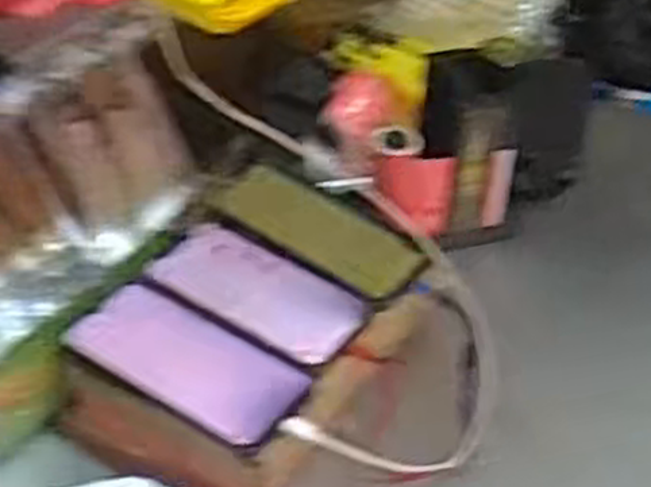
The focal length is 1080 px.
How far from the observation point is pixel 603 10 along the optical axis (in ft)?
4.075

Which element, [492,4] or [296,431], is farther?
[492,4]

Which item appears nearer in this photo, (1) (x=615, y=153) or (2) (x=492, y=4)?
(1) (x=615, y=153)

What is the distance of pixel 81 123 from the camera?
81.8cm

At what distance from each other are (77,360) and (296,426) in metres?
0.159

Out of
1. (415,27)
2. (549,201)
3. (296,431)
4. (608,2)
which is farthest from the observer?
(608,2)

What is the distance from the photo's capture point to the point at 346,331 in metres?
0.720

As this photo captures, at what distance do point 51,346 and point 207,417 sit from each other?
4.59 inches

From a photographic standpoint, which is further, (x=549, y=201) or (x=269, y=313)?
(x=549, y=201)

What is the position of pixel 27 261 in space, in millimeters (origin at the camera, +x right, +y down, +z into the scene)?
(-214, 13, 788)

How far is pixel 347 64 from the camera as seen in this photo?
1015 millimetres

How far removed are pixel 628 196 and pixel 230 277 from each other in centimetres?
42.1

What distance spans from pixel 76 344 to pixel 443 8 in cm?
56.8

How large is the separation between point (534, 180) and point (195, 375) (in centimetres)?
42.8

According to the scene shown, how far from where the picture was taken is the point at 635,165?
98.8 centimetres

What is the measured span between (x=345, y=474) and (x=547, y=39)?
1.833 feet

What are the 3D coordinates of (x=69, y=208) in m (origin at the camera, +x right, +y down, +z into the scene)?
(-0.191, -0.026, 0.821)

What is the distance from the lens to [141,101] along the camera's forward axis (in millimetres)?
840

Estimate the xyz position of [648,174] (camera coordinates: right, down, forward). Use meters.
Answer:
(0.295, -0.063, 0.985)

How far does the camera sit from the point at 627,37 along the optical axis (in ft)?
4.078

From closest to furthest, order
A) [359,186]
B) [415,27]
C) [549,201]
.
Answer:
[359,186], [549,201], [415,27]

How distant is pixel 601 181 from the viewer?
0.988 metres

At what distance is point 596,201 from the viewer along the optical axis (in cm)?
98.4
